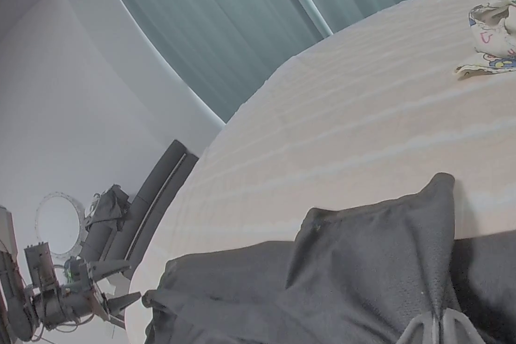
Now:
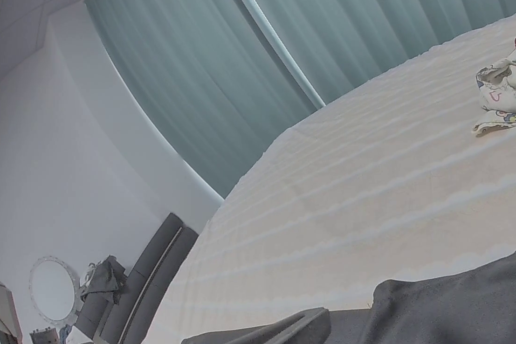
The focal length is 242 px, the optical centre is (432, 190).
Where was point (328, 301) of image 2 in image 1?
[284, 230]
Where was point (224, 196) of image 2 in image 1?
[226, 123]
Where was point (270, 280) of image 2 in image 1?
[244, 207]
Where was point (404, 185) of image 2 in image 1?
[374, 123]
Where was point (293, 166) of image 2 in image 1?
[286, 95]
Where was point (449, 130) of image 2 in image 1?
[433, 69]
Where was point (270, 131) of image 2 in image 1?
[275, 58]
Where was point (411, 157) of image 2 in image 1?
[389, 94]
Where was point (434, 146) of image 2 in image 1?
[413, 85]
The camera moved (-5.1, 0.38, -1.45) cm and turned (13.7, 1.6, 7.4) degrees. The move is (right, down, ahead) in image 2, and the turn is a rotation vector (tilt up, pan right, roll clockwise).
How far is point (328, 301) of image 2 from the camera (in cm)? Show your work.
Same point in image 1: (284, 230)
Lens distortion: too large to triangulate
Depth ~ 23.4 cm
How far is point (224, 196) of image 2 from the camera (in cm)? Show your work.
Same point in image 1: (226, 123)
Lens distortion: too large to triangulate
Depth ~ 192.4 cm
